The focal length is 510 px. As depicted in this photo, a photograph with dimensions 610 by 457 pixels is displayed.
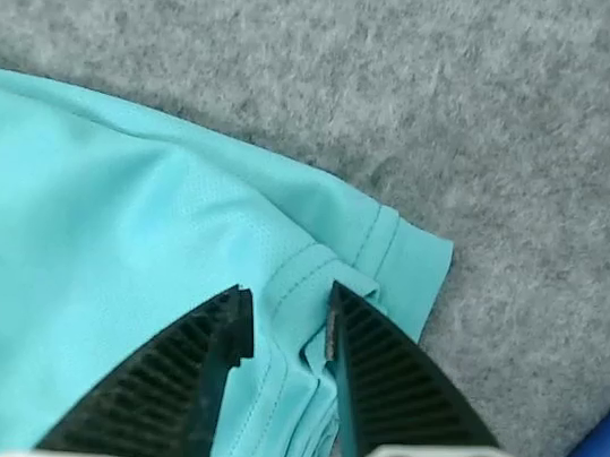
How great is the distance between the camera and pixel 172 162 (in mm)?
150

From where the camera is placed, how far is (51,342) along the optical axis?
0.552ft

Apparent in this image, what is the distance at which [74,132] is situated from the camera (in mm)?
147

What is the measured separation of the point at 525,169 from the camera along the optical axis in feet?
0.563

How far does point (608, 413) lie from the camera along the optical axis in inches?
8.03

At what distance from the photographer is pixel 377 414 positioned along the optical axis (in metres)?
0.090

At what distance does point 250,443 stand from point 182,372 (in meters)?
0.079

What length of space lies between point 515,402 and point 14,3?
0.219m

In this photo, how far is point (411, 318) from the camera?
171 mm

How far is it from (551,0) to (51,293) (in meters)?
0.179

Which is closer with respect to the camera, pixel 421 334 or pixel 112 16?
pixel 112 16

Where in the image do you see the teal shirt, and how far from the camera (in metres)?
[99,199], 0.154 metres

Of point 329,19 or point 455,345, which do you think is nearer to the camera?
point 329,19

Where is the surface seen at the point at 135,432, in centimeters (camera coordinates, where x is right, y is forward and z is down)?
(-2.8, 8.4, 3.4)

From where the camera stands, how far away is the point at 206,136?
0.153 m

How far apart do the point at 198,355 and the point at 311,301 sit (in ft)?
0.173

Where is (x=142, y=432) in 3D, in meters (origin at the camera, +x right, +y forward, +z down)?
(-0.027, 0.085, 0.034)
